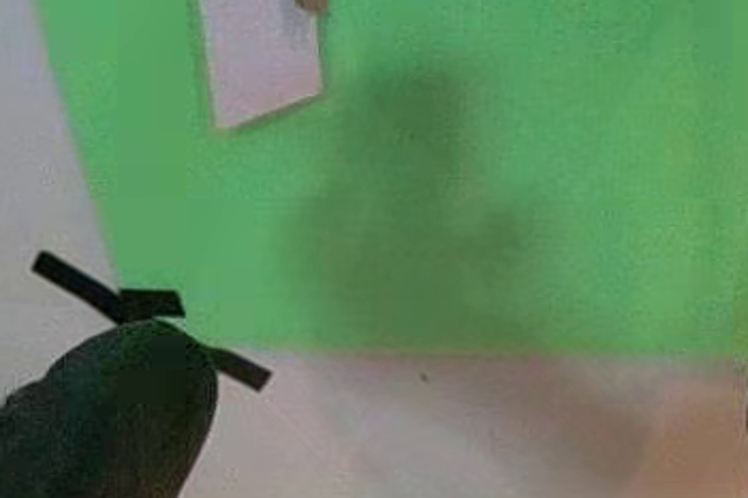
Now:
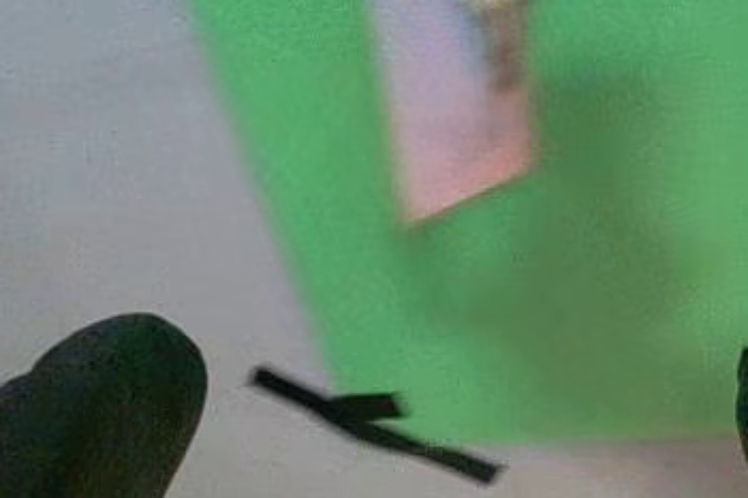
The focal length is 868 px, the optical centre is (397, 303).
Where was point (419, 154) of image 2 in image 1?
[219, 60]
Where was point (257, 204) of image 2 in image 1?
[50, 88]
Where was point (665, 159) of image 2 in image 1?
[445, 95]
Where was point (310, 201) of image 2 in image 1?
[106, 93]
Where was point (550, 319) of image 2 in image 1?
[330, 234]
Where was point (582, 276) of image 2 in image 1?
[363, 196]
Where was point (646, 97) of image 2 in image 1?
[433, 34]
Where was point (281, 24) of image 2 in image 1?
out of view
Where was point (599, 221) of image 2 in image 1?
[382, 145]
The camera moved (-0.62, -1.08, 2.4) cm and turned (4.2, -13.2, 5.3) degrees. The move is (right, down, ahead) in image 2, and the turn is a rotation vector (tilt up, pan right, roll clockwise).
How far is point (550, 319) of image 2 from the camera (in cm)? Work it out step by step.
In image 1: (330, 234)
Lens distortion: small
With the camera's turn undone = (330, 234) rotated by (-4.2, 13.2, -5.3) degrees = (528, 295)
Shift in y = 295 - 319 = -24 px
Pixels from centre = 295 - 303 = -8 px
Depth = (focal length * move down - pixels from centre * move ahead) / shift = (868 * (-1.08) - (-8) * 2.4) / (-24) = (-937.44 - (-19.2)) / (-24) = -918.24 / (-24) = 38.3 cm
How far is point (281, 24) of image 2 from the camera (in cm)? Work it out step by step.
In image 1: out of view, so can't triangulate
Estimated depth ≈ 31.8 cm
